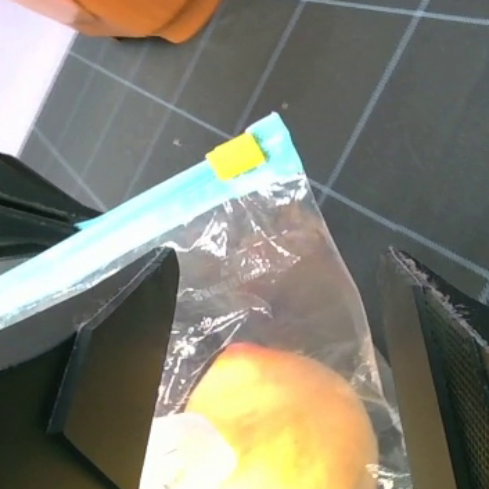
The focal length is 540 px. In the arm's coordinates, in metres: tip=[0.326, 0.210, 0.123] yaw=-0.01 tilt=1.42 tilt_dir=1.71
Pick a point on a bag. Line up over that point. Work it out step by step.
Bag: at (276, 437)
Going straight down, the gripper lands at: (459, 339)
Error right in the image ~ -0.040 m
Error up in the image ~ -0.039 m
Image right, in the arm's axes = (cos(yaw), sin(yaw)) = (cos(-0.01), sin(-0.01)) = (1.000, -0.010)
Image up, in the arm's axes = (-sin(yaw), cos(yaw)) = (0.010, 1.000)
Move = error right * image right + error up * image up = -0.040 * (1.000, -0.010) + (-0.039) * (0.010, 1.000) = (-0.040, -0.039) m
Goal = tip + move = (0.326, 0.210) + (-0.040, -0.039) = (0.286, 0.171) m
Distance to move = sqrt((-0.040)**2 + (-0.039)**2) = 0.056 m
Already lined up (within 0.02 m)? 0.056 >= 0.02, so no
